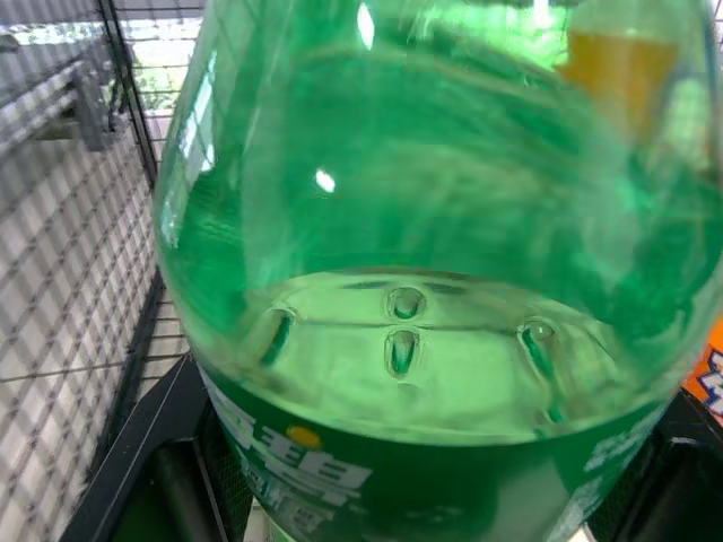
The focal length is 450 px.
Question: What is the distance between the camera and the point at (206,393), in centimetres?
Answer: Somewhere near 6.7 centimeters.

Question: Along the viewing direction, how far away is the point at (224,471), in centimetres?
Answer: Around 6.7 centimeters.

Question: Guess how far the point at (650,471) is from the lens. [centimetres]
Answer: Roughly 6.3 centimeters.

Question: Using depth, how far is the point at (647,501) from the point at (206,393), in centimetres?
Answer: Roughly 6.6 centimeters in a straight line.

Question: depth of the point at (647,501)
[centimetres]
Answer: Roughly 6.3 centimeters from the viewpoint.

Question: 3 centimeters — is the point at (623,497) closer than that to the camera? Reply YES or NO.
Answer: NO

